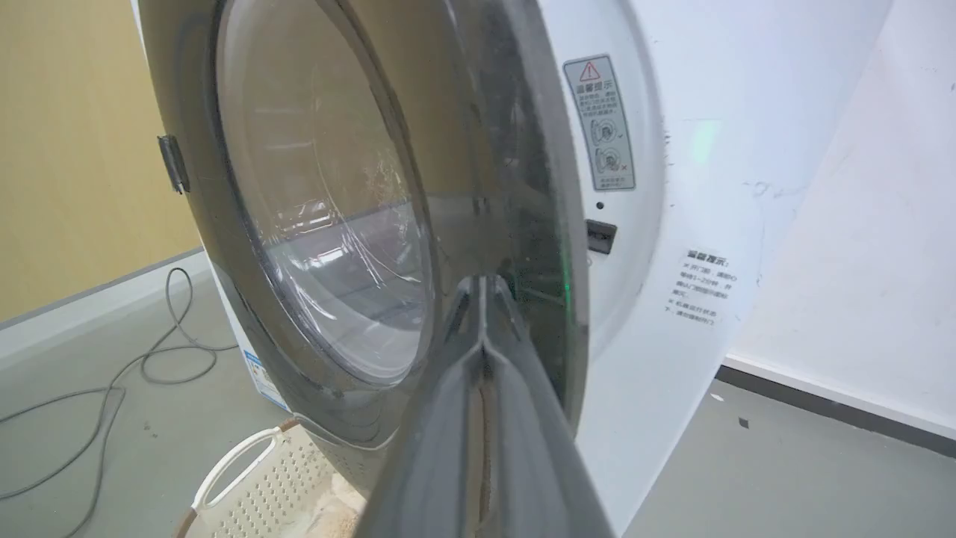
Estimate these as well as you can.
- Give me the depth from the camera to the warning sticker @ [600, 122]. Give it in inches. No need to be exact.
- Around 9 inches
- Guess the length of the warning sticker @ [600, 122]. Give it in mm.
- Around 82 millimeters
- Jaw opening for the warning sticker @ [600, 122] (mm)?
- Around 25 millimeters
